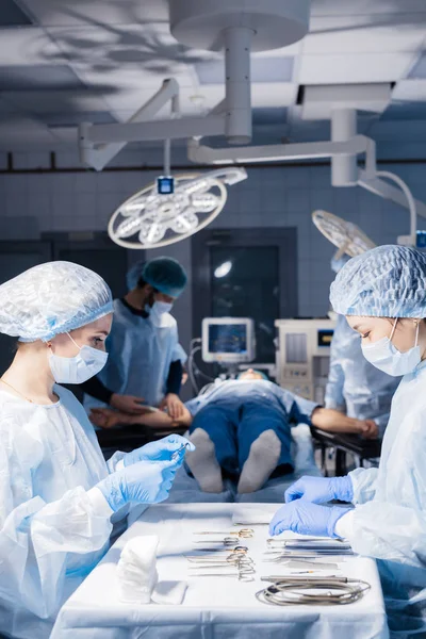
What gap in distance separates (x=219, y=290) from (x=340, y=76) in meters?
2.55

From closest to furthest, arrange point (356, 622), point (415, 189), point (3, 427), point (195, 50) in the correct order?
point (356, 622) < point (3, 427) < point (195, 50) < point (415, 189)

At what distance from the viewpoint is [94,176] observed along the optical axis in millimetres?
6492

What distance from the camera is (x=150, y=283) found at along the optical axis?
157 inches

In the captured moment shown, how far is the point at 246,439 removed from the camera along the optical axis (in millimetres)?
3213

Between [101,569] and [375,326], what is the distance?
82 cm

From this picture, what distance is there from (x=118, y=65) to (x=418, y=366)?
281 centimetres

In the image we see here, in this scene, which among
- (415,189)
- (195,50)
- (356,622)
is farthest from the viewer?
(415,189)

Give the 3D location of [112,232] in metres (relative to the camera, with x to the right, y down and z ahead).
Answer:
(-0.48, -0.42, 3.82)

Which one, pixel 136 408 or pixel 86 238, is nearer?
pixel 136 408

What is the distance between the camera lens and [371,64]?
406 centimetres

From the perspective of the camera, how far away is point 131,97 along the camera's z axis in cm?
477

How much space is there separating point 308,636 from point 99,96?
3.90 m

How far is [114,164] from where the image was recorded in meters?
6.50

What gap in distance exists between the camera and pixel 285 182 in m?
6.39

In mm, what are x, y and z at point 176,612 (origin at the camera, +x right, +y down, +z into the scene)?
(-65, 517, 1403)

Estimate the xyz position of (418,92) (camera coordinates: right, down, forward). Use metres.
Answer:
(1.20, -1.33, 4.67)

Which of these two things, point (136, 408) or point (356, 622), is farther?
point (136, 408)

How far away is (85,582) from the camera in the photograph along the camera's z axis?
1545 mm

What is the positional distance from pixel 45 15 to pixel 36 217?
332cm

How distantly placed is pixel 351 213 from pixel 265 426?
11.4 feet

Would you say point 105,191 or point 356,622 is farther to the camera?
point 105,191

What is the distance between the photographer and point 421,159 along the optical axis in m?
6.30
